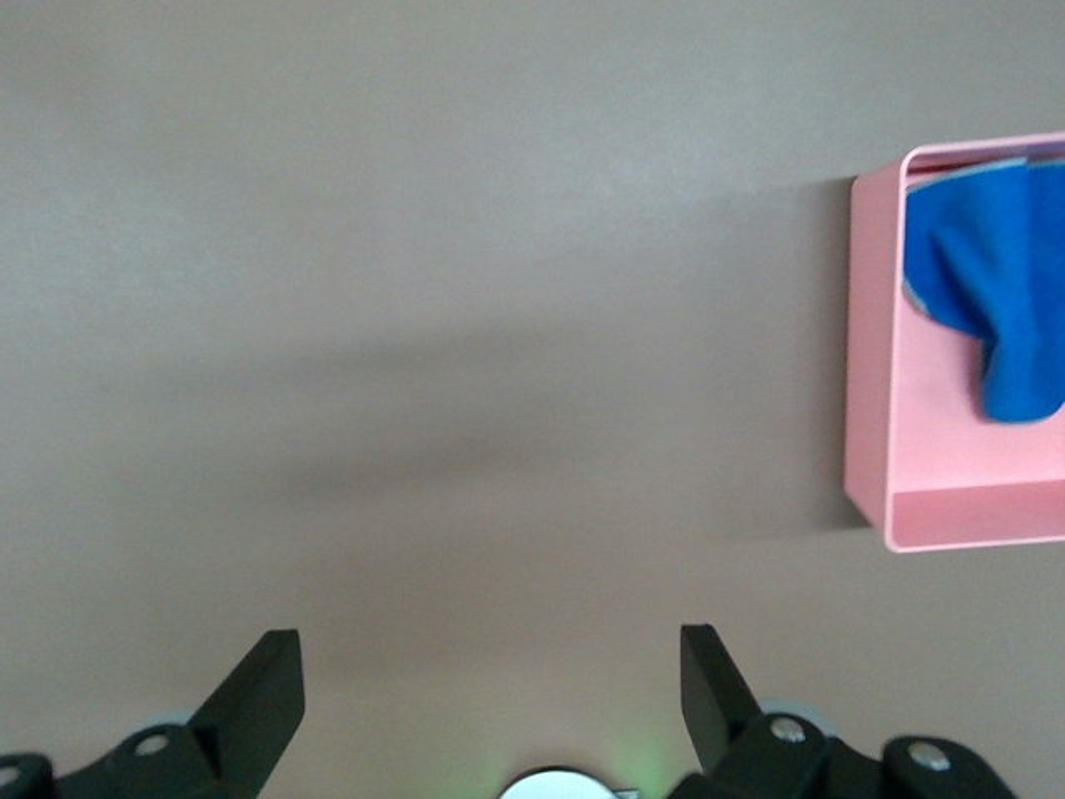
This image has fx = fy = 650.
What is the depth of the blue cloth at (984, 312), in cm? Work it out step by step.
True size ≈ 21.6 cm
Edge pixels: (984, 165), (984, 408)
Size in pixels = 408 - 165 = 243 px
Distance from the camera = focal length × true size / size in pixels = 650 × 21.6 / 243 = 57.8 cm
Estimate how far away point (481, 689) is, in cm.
69.8
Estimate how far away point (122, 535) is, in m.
0.66
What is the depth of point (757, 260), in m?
0.58
